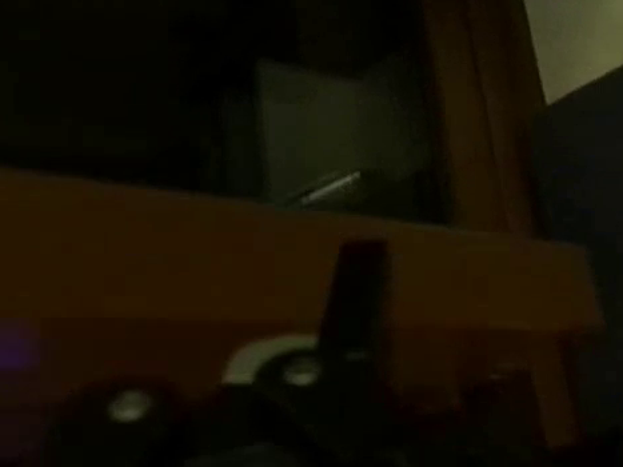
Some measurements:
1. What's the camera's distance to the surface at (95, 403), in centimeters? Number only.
11.3
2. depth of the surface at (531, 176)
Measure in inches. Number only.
14.4
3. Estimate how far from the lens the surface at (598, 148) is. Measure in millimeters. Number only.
339
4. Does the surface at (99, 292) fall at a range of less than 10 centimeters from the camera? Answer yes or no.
no
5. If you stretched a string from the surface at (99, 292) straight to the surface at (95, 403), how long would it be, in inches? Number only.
3.2
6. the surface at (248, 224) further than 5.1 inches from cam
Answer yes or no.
yes
